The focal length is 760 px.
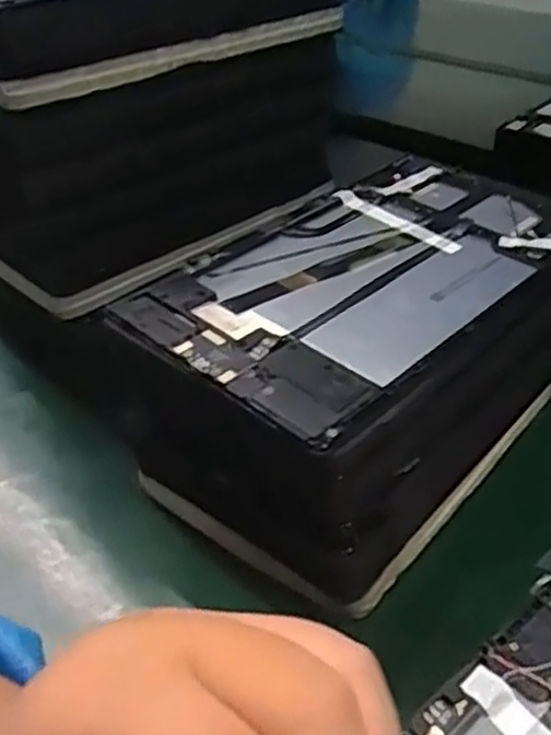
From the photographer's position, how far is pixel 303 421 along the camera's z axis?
0.998 ft

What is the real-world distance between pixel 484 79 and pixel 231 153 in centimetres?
93.9

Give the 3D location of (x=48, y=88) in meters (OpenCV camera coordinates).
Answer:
(-0.121, -0.151, 0.412)

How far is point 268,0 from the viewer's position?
1.571 feet

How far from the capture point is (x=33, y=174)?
44.9 cm

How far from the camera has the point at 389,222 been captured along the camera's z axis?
442mm

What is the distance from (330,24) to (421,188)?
0.148m

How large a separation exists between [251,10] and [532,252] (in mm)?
239

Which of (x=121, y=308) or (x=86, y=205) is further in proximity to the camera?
(x=86, y=205)

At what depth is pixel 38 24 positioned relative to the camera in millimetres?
396

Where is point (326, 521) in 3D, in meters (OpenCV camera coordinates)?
(0.021, 0.061, 0.316)

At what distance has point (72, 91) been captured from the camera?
425mm

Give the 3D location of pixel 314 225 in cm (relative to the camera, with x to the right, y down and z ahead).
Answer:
(2.3, -8.4, 44.7)

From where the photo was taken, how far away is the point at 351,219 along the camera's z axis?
452 millimetres

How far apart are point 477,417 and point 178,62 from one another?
0.906 ft

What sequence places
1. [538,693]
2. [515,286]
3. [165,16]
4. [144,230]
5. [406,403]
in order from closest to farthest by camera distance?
[538,693], [406,403], [515,286], [165,16], [144,230]

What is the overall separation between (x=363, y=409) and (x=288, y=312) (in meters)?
0.082

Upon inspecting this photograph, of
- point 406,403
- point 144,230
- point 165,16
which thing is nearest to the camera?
point 406,403

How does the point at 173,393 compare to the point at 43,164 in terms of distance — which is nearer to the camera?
the point at 173,393

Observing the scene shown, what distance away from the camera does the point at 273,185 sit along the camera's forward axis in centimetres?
56.7

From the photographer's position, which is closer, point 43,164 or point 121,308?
point 121,308

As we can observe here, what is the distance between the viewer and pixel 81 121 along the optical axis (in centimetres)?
43.8

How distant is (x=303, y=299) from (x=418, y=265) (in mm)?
69
